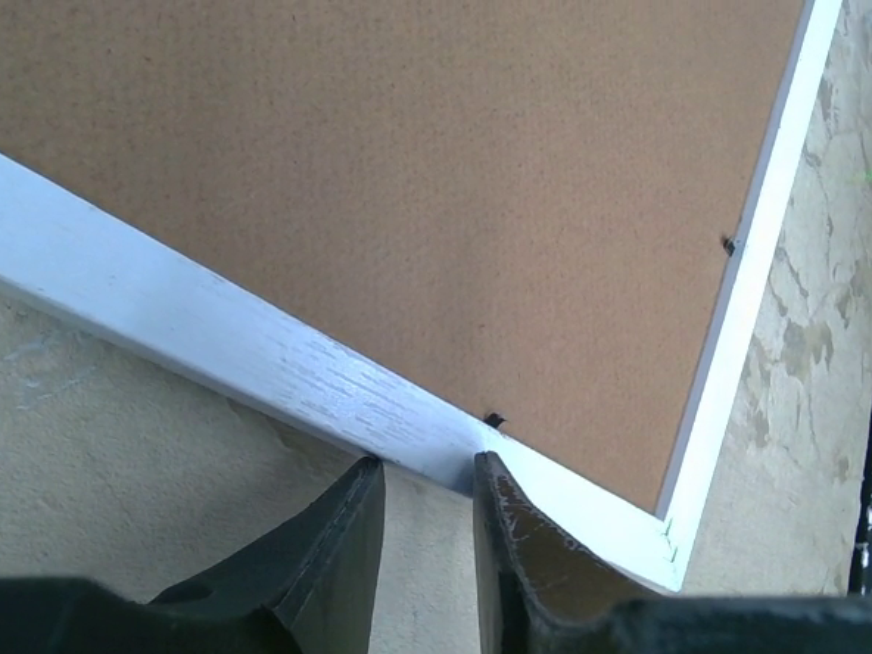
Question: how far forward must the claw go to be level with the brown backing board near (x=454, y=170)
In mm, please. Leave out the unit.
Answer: 72

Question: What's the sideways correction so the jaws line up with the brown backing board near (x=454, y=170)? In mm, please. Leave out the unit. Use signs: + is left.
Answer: -6

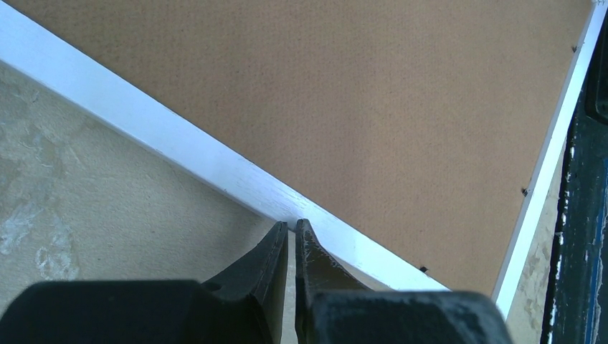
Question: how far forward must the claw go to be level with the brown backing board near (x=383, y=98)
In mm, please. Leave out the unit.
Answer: 85

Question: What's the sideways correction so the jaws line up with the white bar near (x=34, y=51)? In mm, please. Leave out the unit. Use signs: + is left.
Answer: +102

